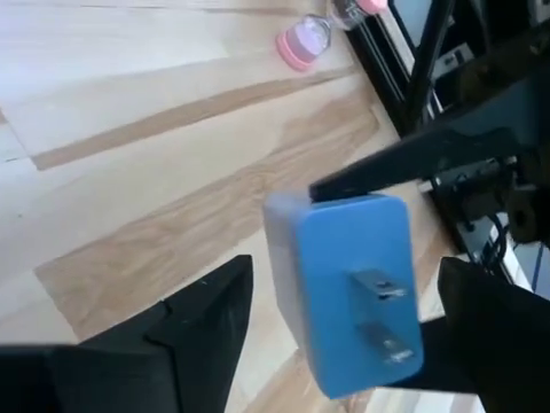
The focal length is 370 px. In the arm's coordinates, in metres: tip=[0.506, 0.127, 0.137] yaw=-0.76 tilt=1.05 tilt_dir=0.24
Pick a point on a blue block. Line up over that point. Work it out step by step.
Blue block: at (338, 240)
Going straight down, the gripper lands at: (147, 326)
Offset right in the image: about -0.021 m (measured parallel to the ground, though from here the point appears right of the landing spot)
Offset up in the image: about -0.001 m
Image right, in the arm's axes = (cos(yaw), sin(yaw)) = (cos(-0.76), sin(-0.76)) = (0.725, -0.689)
Image up, in the arm's axes = (-sin(yaw), cos(yaw)) = (0.689, 0.725)
Move = offset right * image right + offset up * image up = -0.021 * (0.725, -0.689) + (-0.001) * (0.689, 0.725) = (-0.016, 0.014) m
Goal = tip + move = (0.506, 0.127) + (-0.016, 0.014) = (0.490, 0.141) m
Length of the move = sqrt((-0.016)^2 + 0.014^2) = 0.021 m
Lined up before the move (within 0.02 m)? 0.021 >= 0.02, so no
